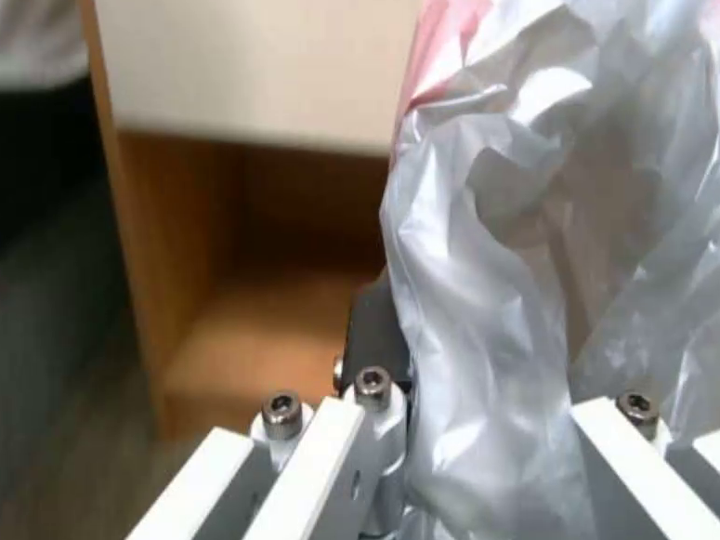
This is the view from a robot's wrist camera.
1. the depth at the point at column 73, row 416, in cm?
51.9
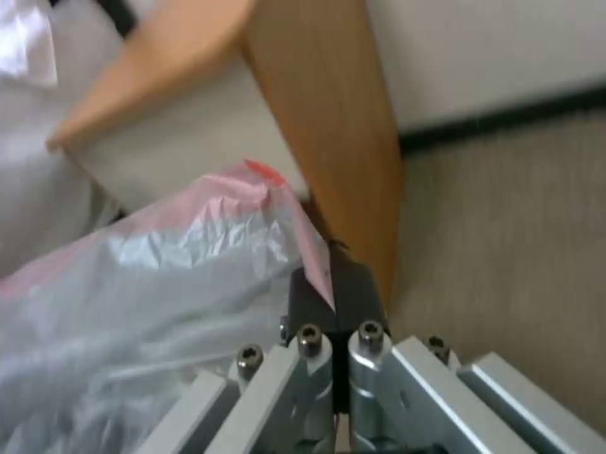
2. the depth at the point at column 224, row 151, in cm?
35.9
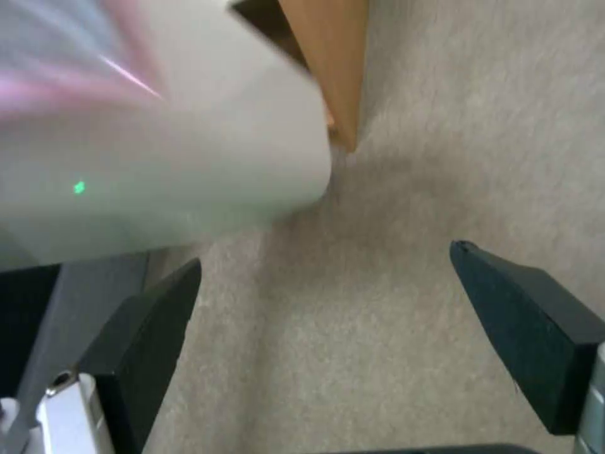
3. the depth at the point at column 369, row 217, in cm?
52.1
